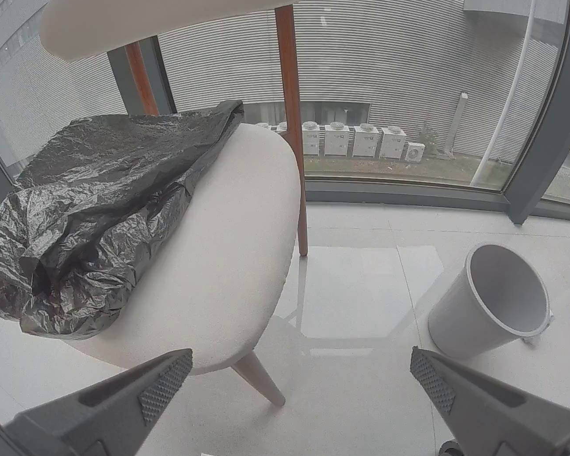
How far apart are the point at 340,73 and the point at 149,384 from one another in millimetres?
772

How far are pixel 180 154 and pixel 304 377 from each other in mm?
498

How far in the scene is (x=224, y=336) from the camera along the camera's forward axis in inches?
5.17

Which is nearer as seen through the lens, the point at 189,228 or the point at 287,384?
the point at 189,228

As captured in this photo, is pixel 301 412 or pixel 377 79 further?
pixel 377 79

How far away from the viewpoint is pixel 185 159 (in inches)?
7.85

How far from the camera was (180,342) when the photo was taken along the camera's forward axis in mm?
126

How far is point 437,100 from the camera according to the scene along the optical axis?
1.994 ft

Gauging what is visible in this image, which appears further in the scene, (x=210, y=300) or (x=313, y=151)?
(x=313, y=151)

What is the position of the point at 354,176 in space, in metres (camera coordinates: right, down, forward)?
(0.271, -0.202, 0.866)

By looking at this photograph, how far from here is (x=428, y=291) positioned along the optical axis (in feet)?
1.903

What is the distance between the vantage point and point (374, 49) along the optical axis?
0.535 meters

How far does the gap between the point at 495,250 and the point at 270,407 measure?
616mm

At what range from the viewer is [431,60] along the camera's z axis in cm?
52.3

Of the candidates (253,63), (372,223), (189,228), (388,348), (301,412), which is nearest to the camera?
(189,228)

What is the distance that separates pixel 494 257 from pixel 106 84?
1.250m

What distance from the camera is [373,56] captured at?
1.807 feet

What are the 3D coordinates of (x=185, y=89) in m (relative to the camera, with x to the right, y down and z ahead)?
(-0.319, -0.449, 0.645)

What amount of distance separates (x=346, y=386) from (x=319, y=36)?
89.4 cm

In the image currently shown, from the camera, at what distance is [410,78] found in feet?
1.889

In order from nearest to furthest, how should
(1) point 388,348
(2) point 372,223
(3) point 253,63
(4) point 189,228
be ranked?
(4) point 189,228
(1) point 388,348
(3) point 253,63
(2) point 372,223

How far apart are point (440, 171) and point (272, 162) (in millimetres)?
842

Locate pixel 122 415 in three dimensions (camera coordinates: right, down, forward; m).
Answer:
(-0.049, 0.054, 0.046)
